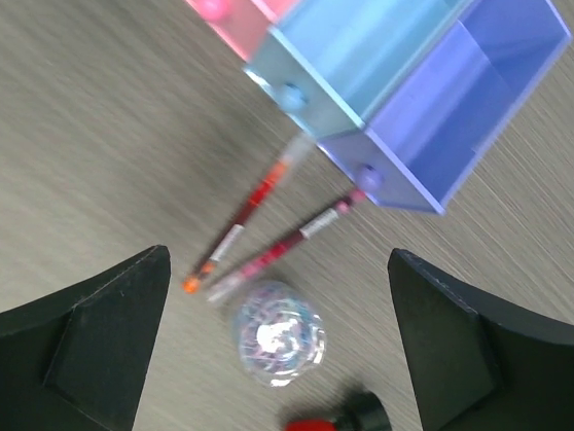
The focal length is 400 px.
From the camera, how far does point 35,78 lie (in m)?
0.248

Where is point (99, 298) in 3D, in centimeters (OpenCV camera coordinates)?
(-4.4, 2.0, 9.4)

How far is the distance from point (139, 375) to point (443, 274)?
0.309 feet

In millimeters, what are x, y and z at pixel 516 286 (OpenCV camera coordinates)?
(209, 65, 367)

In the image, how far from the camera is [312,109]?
0.260m

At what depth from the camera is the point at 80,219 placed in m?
0.261

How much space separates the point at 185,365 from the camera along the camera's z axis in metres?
0.286

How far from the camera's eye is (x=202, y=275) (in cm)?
28.2

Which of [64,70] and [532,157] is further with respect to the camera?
[532,157]

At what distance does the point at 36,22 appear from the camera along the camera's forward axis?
246 mm

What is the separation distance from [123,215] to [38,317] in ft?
0.652

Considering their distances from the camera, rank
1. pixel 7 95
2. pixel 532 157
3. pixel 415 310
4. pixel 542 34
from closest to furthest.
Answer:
pixel 415 310 < pixel 7 95 < pixel 542 34 < pixel 532 157

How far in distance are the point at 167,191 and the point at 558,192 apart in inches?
13.79

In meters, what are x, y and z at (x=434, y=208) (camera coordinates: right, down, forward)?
(0.091, -0.005, 0.248)

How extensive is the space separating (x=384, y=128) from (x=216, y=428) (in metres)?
0.259

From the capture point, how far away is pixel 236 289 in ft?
0.961

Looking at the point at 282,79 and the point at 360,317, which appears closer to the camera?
the point at 282,79

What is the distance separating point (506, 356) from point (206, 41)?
0.269 m

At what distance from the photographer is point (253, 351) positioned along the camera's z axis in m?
0.252

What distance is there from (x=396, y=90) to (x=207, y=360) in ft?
0.733

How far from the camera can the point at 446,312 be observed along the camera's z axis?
0.314ft

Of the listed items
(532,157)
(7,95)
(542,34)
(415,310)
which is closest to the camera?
(415,310)

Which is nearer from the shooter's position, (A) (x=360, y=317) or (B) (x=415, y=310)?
(B) (x=415, y=310)
